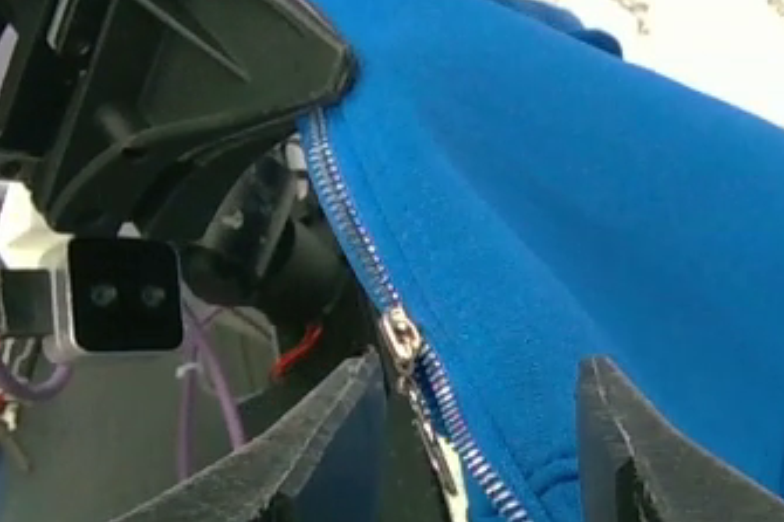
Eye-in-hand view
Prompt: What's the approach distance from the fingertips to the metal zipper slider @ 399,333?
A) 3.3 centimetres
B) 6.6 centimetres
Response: A) 3.3 centimetres

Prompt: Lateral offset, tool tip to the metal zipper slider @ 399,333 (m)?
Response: left: 0.018 metres

